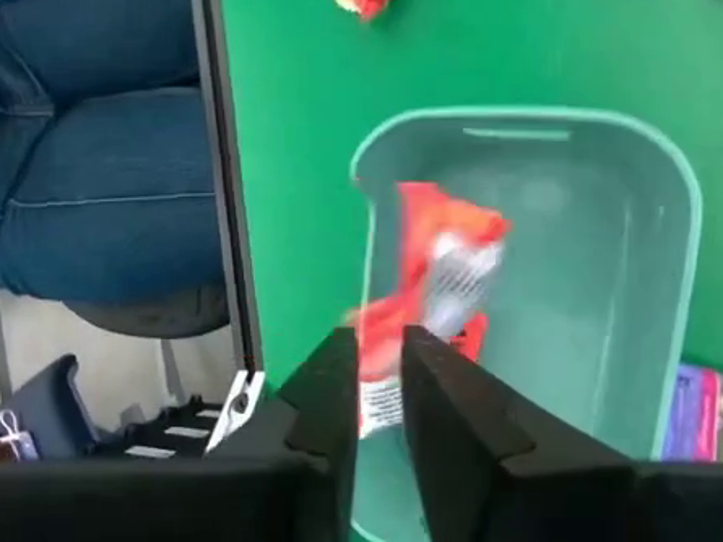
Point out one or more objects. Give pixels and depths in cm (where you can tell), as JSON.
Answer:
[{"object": "orange-red packet", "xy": [439, 273]}, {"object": "teal tray", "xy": [626, 297], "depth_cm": 20.4}]

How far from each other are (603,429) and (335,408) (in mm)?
177

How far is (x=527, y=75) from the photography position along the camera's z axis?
21.1 cm

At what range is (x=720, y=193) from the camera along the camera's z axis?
19.1cm

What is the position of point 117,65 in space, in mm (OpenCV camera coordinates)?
(-228, -192, 477)

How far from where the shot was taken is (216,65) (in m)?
0.269

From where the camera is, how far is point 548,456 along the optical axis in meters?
0.059

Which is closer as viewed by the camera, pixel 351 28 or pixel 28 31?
pixel 351 28

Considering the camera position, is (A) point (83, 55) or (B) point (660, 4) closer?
(B) point (660, 4)

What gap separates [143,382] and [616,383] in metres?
1.356

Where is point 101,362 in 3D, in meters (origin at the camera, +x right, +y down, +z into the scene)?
(-0.723, 0.255, 1.426)

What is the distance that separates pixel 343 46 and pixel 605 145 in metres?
0.127

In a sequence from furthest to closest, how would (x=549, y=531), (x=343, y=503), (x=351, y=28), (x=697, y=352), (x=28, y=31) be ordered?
1. (x=28, y=31)
2. (x=351, y=28)
3. (x=697, y=352)
4. (x=343, y=503)
5. (x=549, y=531)

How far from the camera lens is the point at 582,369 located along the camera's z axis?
0.215m

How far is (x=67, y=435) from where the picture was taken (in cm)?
80.1

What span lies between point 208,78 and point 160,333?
387 mm

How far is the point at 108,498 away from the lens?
1.34 inches

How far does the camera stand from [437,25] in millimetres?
222
